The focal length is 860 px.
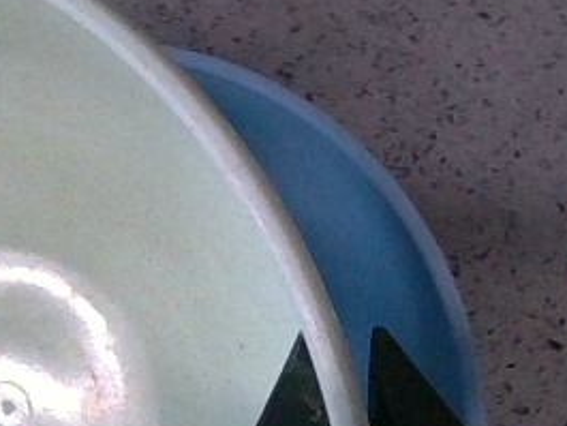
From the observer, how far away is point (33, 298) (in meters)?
0.138

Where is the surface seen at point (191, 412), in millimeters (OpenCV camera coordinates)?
(-14, 30, 131)

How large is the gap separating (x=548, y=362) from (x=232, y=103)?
0.094m

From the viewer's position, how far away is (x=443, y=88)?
20.5 centimetres

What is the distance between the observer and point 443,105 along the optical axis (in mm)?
204

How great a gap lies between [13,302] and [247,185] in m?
0.074

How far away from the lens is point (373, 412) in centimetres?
8.4

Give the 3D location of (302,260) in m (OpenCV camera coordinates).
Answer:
(0.002, 0.004, 0.080)

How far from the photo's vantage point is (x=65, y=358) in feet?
0.453

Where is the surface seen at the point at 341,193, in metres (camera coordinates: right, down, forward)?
(0.010, -0.003, 0.144)

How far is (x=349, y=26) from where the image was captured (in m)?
0.210

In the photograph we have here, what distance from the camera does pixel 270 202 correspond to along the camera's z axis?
0.260 feet

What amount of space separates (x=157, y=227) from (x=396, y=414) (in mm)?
53

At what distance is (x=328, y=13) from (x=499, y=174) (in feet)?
0.189

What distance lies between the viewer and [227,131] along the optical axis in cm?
7.8

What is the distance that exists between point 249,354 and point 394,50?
0.111 metres

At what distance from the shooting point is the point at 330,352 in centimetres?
8.1
